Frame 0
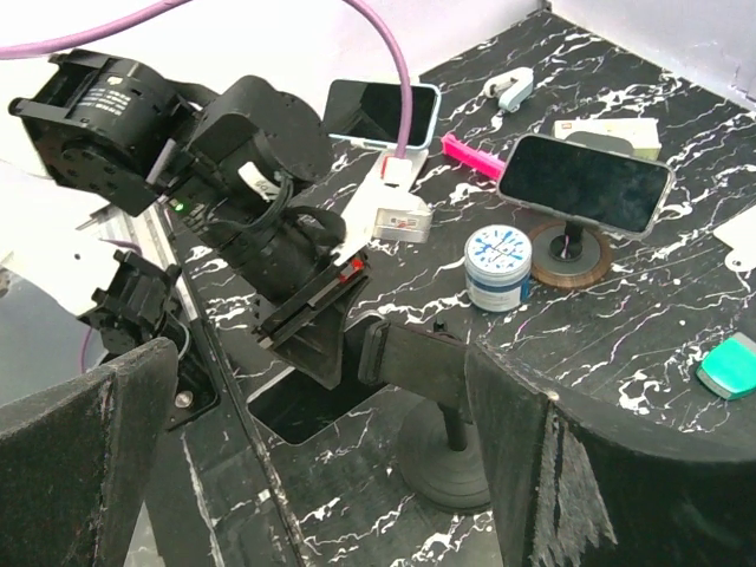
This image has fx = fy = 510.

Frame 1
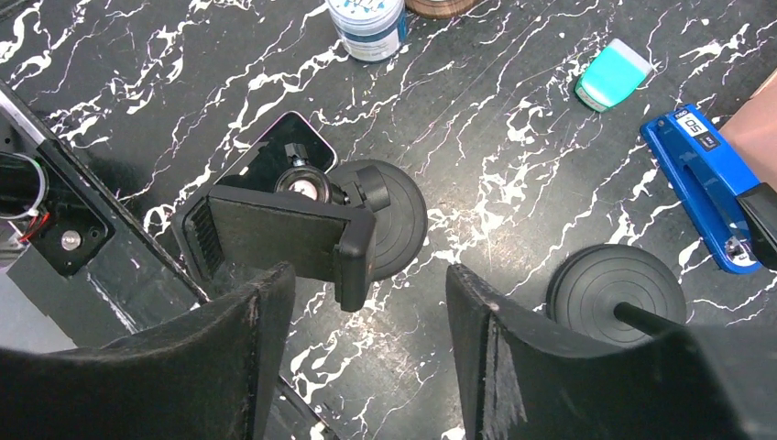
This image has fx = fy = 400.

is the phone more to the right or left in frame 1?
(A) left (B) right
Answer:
(A) left
